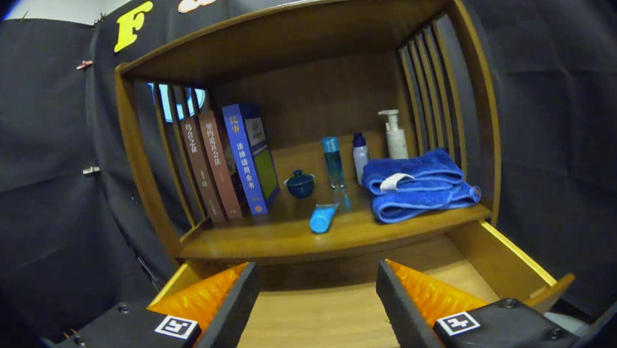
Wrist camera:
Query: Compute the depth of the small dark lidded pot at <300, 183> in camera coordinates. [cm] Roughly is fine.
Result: 58
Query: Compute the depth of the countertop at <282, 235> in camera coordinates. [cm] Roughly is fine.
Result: 41
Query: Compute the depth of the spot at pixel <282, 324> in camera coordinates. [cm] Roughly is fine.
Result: 32
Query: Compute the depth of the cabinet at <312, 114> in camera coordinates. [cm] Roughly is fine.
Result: 66
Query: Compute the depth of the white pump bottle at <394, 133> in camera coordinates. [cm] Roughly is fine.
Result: 55
